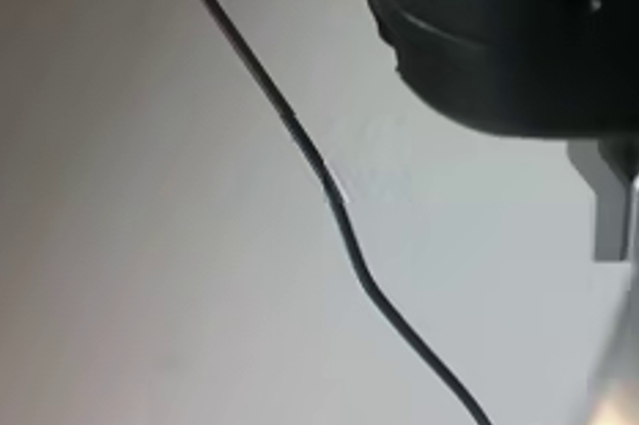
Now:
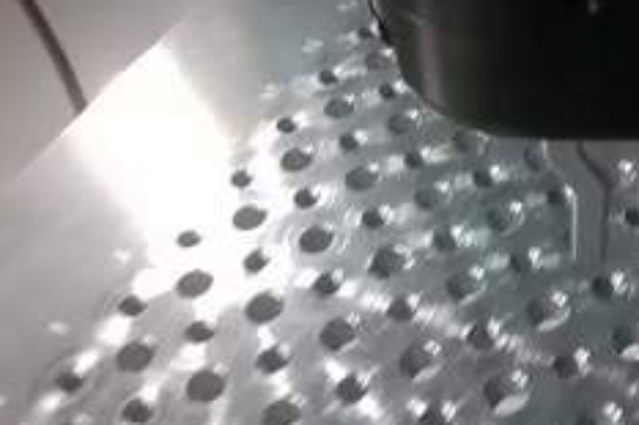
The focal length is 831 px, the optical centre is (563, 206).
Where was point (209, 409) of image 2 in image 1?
out of view
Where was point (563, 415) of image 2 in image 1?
out of view
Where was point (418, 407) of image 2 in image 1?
out of view
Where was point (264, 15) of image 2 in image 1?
out of view
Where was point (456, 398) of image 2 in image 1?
out of view
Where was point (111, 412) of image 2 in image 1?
out of view
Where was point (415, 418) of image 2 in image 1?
out of view
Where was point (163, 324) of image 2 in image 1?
out of view
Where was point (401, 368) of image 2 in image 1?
out of view
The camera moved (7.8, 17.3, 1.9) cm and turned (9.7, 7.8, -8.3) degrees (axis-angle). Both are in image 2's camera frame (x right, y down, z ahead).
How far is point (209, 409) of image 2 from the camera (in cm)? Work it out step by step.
Same point in image 1: out of view, so can't triangulate
Depth ≈ 17.2 cm
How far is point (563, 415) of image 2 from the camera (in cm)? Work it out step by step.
Same point in image 1: out of view, so can't triangulate
Depth ≈ 16.3 cm
